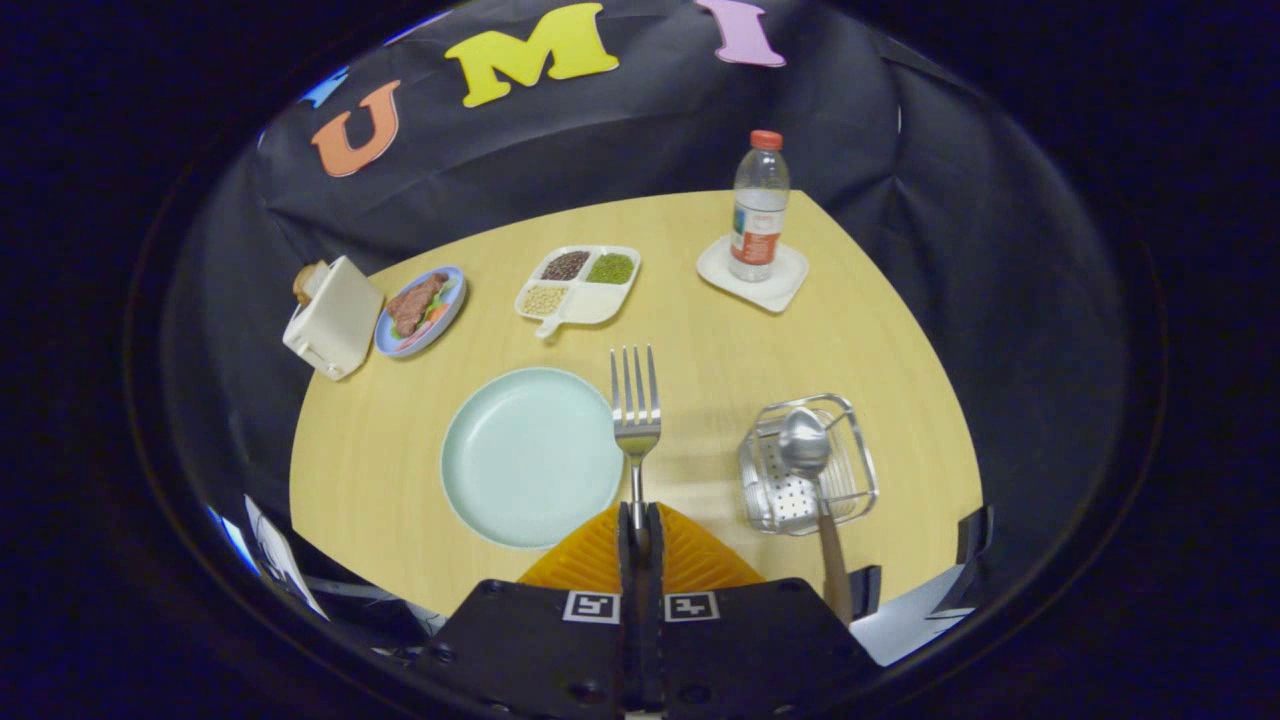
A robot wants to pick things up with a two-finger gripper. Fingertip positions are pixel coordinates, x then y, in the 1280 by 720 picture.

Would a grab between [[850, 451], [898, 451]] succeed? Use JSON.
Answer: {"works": false, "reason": "finger_hits_object"}

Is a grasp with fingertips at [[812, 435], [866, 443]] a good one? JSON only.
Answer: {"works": true}

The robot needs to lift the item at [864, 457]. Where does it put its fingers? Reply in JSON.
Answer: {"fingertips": [[810, 444], [858, 413]]}

